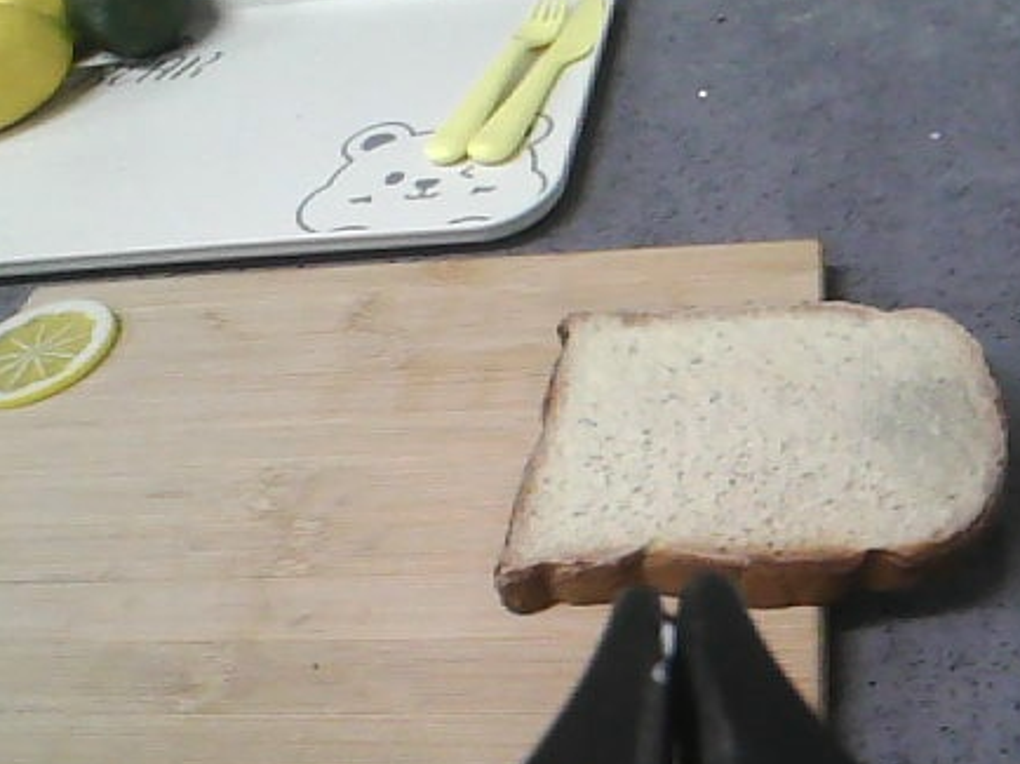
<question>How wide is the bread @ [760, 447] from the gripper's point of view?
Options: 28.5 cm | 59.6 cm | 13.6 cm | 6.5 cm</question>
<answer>13.6 cm</answer>
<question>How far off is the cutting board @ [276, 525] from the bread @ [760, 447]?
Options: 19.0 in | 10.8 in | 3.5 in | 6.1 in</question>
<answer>6.1 in</answer>
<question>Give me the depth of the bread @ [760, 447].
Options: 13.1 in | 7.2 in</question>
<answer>13.1 in</answer>
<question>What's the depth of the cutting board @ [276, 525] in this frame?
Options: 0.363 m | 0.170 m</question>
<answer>0.363 m</answer>
